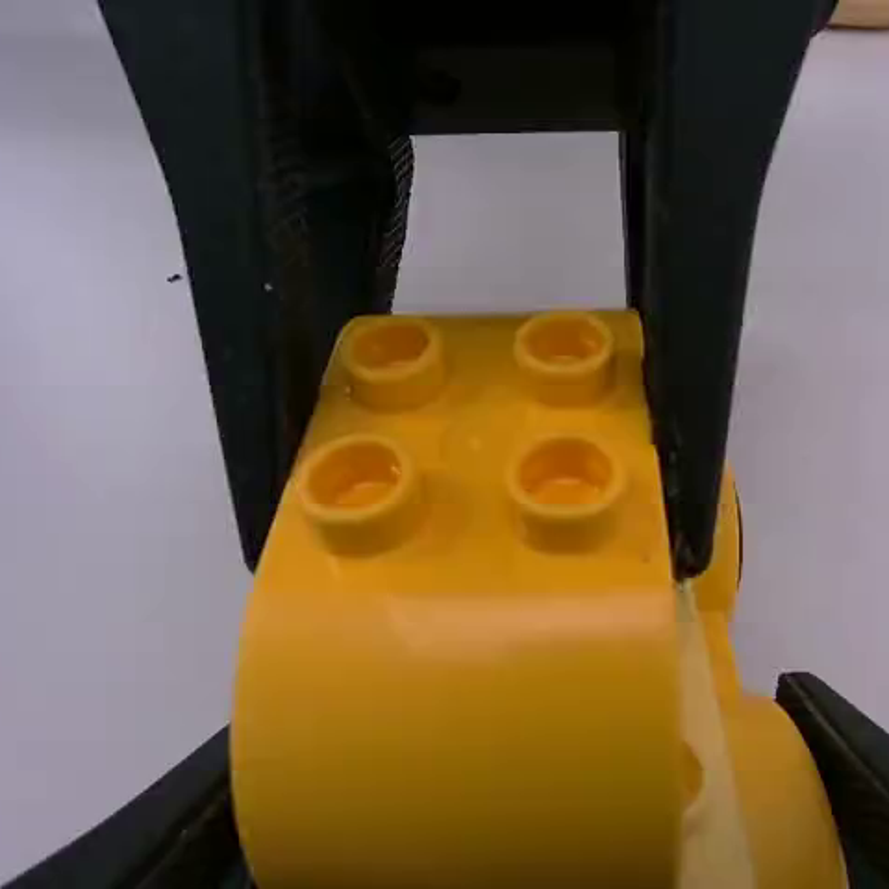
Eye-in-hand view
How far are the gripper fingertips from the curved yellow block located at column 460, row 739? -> 4.2cm.
